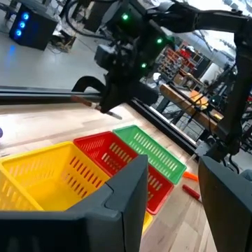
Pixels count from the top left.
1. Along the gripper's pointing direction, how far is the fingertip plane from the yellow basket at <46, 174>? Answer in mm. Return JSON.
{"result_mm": 155}
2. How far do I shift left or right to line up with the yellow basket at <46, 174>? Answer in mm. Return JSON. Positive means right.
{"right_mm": -153}
